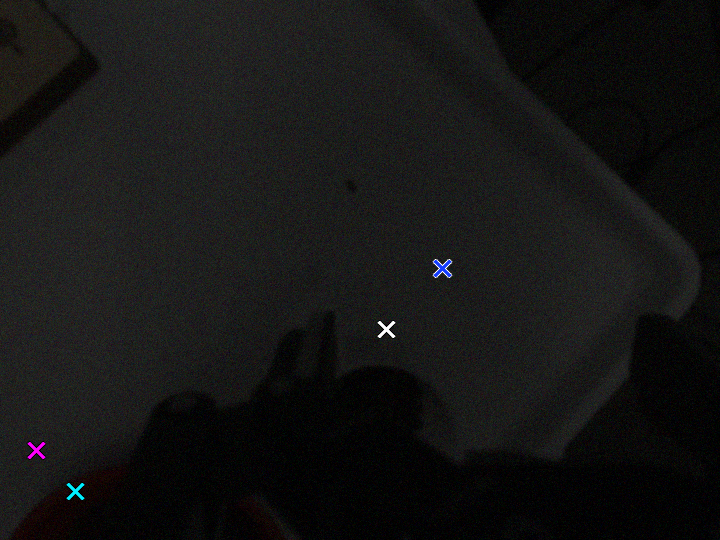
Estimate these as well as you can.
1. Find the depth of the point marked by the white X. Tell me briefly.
It's about 0.342 m away.
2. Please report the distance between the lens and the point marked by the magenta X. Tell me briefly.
It's about 0.346 m away.
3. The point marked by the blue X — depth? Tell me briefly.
It's about 0.351 m away.
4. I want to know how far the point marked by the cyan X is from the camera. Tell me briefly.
Its depth is about 0.289 m.
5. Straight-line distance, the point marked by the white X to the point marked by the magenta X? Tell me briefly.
My estimate is 0.228 m.
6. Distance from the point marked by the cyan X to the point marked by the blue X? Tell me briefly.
The distance is about 0.239 m.
